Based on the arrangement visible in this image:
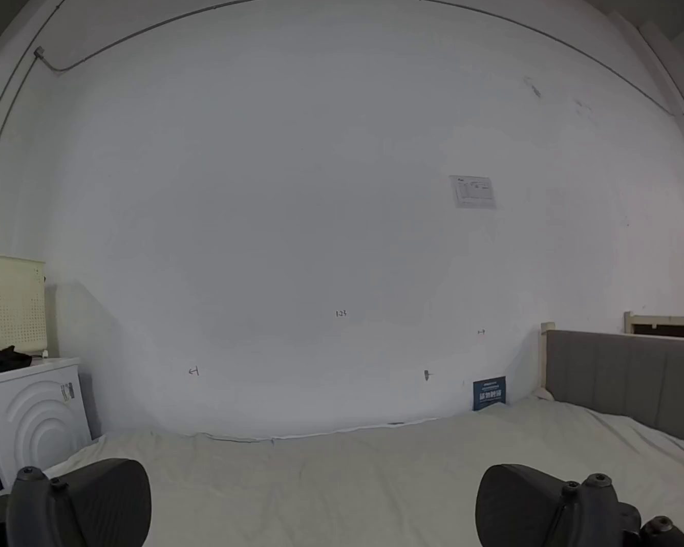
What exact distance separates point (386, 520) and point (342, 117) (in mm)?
1507

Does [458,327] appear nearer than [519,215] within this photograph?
Yes

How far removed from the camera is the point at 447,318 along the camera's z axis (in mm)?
1182

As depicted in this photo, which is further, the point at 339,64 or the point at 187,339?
the point at 339,64

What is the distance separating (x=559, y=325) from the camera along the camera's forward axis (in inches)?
47.95

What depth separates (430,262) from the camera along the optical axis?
3.977ft

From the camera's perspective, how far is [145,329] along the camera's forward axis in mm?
1088

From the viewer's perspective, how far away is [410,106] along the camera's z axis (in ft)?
4.344

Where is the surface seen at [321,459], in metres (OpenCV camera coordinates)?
(-0.054, 0.571, 0.771)

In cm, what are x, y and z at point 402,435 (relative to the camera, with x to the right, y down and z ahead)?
(23.0, 57.2, 92.6)

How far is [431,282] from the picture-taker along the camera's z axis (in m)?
1.200

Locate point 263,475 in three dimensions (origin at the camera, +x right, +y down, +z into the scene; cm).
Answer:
(-21.5, 56.7, 66.7)

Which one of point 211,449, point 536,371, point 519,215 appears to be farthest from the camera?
point 519,215

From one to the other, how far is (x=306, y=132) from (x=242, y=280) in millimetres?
737

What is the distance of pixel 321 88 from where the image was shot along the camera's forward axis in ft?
4.278

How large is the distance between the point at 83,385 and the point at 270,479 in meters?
1.190

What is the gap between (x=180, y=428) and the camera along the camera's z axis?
1028mm

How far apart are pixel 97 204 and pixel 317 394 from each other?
1476mm

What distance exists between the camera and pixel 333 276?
3.852ft

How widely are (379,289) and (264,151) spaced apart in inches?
31.37

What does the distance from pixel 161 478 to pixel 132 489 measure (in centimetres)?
86.7

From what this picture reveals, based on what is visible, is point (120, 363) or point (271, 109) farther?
point (271, 109)

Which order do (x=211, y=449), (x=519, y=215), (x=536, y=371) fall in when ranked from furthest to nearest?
(x=519, y=215)
(x=536, y=371)
(x=211, y=449)
